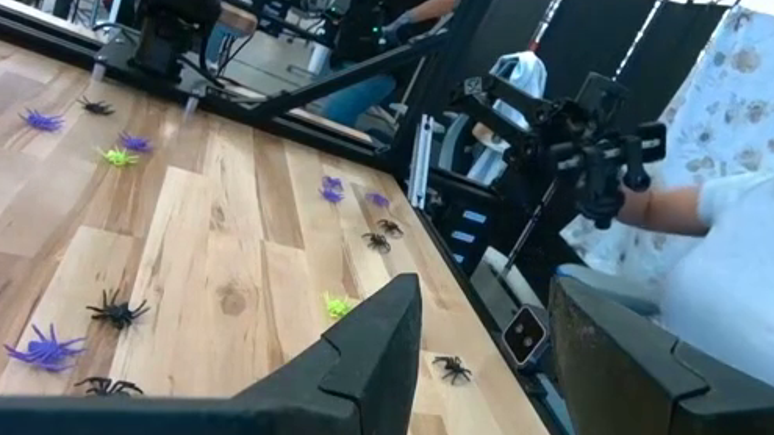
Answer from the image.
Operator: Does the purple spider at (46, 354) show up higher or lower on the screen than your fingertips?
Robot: Lower.
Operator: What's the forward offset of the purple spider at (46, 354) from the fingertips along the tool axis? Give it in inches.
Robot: Approx. 5.1 in.
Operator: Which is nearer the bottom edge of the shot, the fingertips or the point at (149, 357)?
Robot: The point at (149, 357).
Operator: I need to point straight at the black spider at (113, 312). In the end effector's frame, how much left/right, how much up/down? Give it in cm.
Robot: 21.8 cm left, 11.0 cm down.
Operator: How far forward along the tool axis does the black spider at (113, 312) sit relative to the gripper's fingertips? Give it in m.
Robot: Approx. 0.177 m.
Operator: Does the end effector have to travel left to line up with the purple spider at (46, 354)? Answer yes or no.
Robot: Yes.
